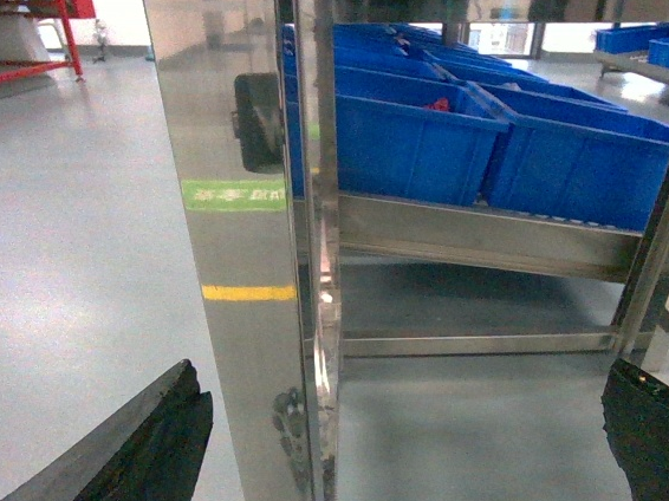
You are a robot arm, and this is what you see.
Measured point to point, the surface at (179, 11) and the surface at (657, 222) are 86 cm apart.
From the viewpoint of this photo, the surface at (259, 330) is 18 cm away.
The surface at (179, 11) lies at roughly 14 cm from the camera.
